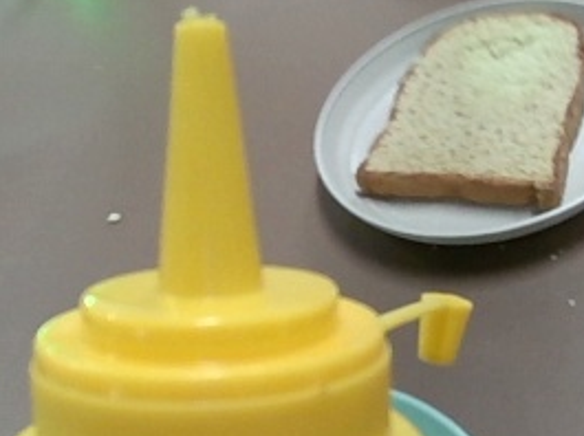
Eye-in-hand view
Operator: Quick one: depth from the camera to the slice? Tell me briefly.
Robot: The slice sits about 0.486 m away.
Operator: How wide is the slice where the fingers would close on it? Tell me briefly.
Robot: Roughly 0.109 m.
